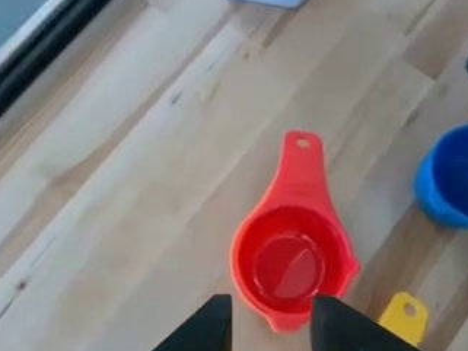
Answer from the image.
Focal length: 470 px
If one sentence says the blue cup located at 439,192 is not left of centre and another says the blue cup located at 439,192 is not right of centre, which sentence is wrong, the first or the second?
1) the first 2) the second
2
A guess about which side of the blue cup located at 439,192 the red cup located at 293,261 is on turned out incorrect. Which side was guessed, right or left?
1) left 2) right
2
From the camera's perspective, if the gripper moves sideways to knock the yellow cup located at 403,319 aside, is the gripper side farthest from the yellow cup located at 403,319 its right or left?
1) right 2) left
2
Which direction, as seen by the camera, would carry the yellow cup located at 403,319 toward the red cup located at 293,261 rather than away from it: right or left?
1) right 2) left
2
